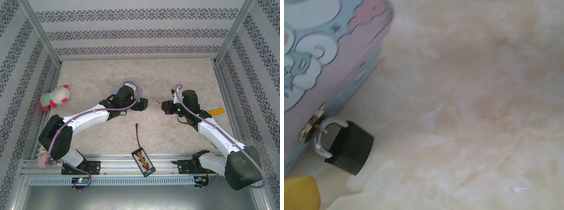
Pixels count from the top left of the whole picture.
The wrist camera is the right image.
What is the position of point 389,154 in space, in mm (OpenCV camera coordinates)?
(-28, 40, 223)

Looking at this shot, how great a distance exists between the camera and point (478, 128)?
9.81 inches

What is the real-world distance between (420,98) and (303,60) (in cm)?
11.2

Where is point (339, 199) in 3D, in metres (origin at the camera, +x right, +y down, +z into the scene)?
(-0.062, 0.069, 0.205)

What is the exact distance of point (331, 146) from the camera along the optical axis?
0.192 meters

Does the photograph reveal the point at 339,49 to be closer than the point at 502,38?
Yes

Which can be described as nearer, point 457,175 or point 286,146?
point 286,146

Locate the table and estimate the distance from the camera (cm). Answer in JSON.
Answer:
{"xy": [519, 64], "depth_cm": 28.3}

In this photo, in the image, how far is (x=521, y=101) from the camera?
27.0cm

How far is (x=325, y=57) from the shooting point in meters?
0.155

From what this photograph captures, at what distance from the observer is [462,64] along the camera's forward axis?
0.265m

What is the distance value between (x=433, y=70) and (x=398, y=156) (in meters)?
0.086

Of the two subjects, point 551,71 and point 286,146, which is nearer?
point 286,146

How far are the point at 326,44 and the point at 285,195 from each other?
0.098 m

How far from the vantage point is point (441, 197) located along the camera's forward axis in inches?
8.81

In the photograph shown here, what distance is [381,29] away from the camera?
0.170m

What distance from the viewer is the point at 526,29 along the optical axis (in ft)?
0.984
